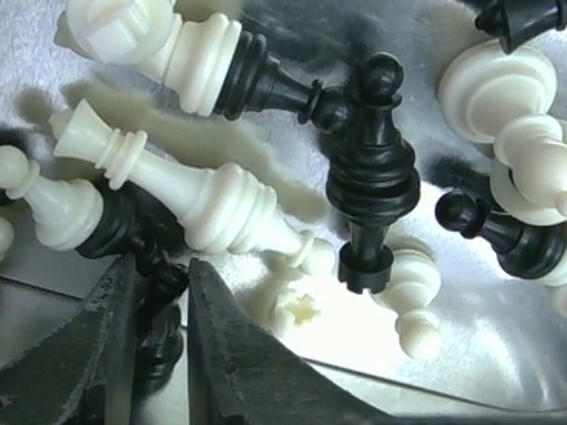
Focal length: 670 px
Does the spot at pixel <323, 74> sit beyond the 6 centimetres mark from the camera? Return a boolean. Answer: true
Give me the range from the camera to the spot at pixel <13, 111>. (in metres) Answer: approx. 0.129 metres
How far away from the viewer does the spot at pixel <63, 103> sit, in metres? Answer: approx. 0.129 metres
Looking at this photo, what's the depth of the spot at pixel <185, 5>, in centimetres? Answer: approx. 11.8 centimetres
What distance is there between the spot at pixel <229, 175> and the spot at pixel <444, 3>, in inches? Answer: approx. 1.9 inches
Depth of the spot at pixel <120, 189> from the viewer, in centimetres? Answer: approx. 13.1 centimetres
